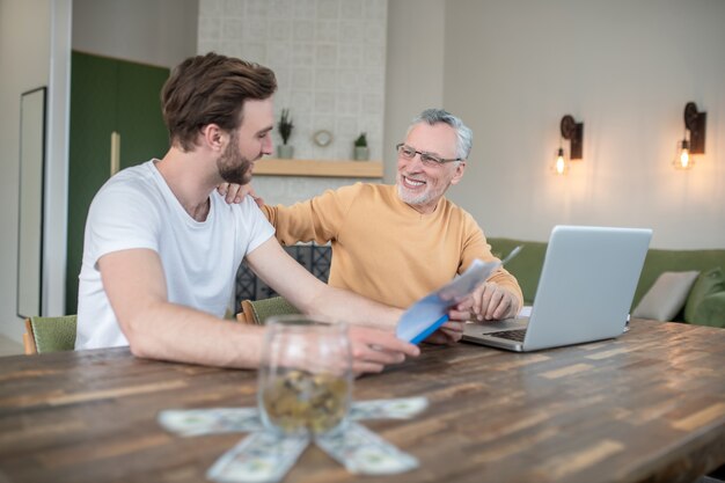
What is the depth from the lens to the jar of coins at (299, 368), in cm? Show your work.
Edges: (305, 317), (305, 433)
Actual size across the view ≈ 13.2 cm
Size in the image = 433 - 317 = 116 px
Focal length ≈ 690 px
Depth = focal length · actual size / size in the image = 690 · 13.2 / 116 = 78.5 cm
